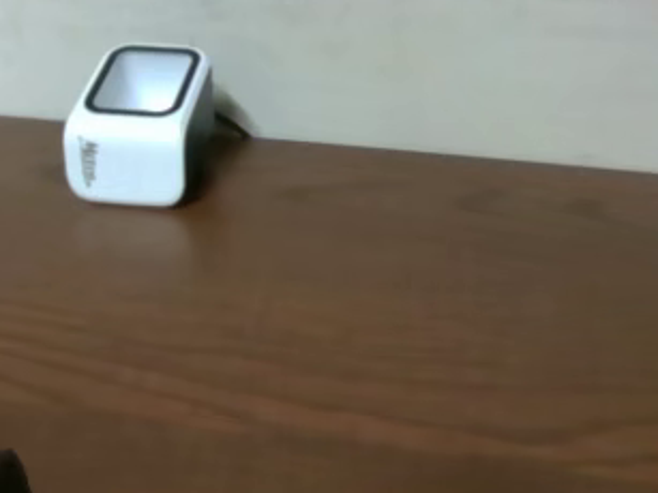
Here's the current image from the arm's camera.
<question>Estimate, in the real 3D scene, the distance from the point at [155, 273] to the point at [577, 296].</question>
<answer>26.6cm</answer>
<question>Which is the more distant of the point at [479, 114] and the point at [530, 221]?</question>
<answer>the point at [479, 114]</answer>
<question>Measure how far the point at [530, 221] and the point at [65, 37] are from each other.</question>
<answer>42.9cm</answer>
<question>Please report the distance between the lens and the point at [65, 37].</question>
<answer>62.2cm</answer>
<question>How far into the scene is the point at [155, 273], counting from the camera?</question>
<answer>44.6cm</answer>
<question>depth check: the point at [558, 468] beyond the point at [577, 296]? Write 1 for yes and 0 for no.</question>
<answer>0</answer>
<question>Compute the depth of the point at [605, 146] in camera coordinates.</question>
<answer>58.1cm</answer>
